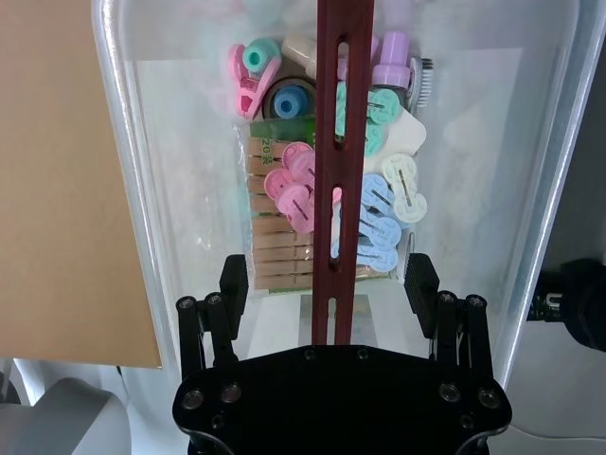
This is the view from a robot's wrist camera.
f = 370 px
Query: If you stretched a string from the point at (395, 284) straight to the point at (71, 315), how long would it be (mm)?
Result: Roughly 392 millimetres.
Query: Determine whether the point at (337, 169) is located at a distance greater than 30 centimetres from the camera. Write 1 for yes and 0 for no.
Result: 0
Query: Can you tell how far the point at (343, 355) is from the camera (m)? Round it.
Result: Somewhere near 0.12 metres.
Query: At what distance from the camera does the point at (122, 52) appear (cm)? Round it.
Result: Approximately 16 centimetres.
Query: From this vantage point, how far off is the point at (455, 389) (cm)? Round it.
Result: Around 11 centimetres.
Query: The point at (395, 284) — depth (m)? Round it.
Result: About 0.32 metres from the camera.
